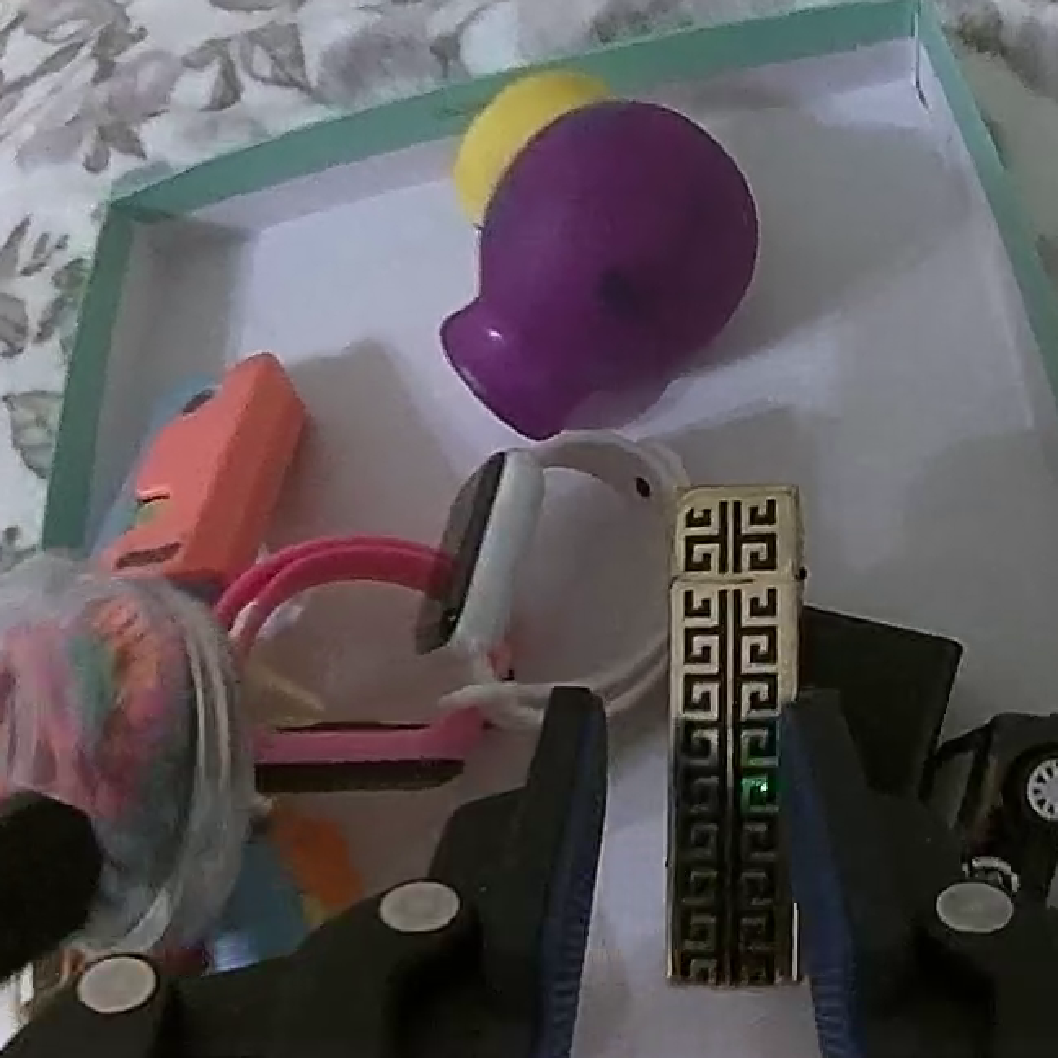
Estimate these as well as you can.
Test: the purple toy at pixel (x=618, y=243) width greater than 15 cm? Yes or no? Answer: No.
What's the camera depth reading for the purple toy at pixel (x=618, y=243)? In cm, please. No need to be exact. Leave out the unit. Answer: 18
